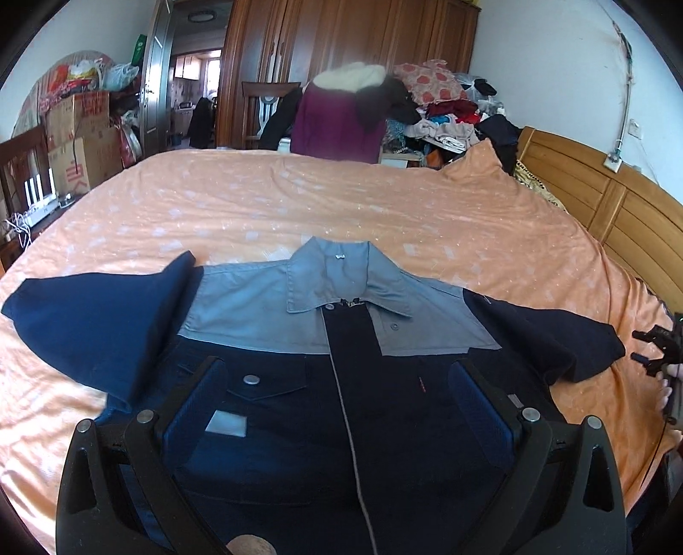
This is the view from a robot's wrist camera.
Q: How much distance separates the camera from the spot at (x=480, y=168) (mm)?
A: 1040 mm.
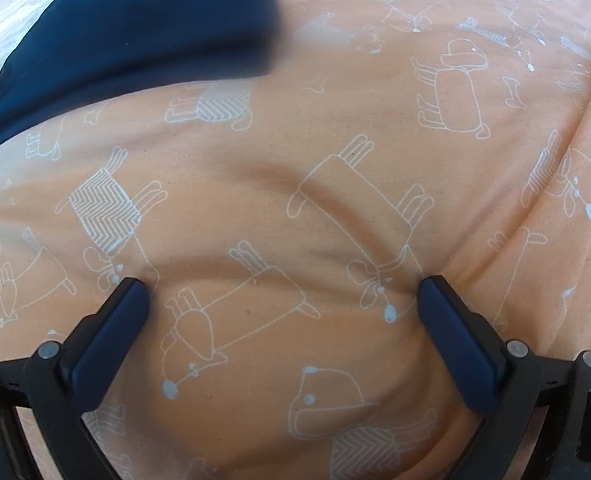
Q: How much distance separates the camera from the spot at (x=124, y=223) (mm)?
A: 106 mm.
